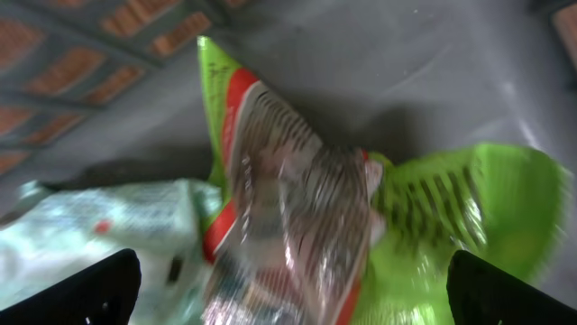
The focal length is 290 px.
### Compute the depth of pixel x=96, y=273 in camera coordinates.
Close to 73 millimetres.

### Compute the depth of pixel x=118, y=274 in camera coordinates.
Close to 78 millimetres.

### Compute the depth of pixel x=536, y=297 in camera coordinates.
Close to 64 millimetres.

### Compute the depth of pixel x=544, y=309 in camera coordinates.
Close to 60 millimetres.

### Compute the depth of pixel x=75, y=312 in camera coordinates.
Close to 63 millimetres.

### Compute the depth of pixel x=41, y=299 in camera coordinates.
Close to 62 millimetres.

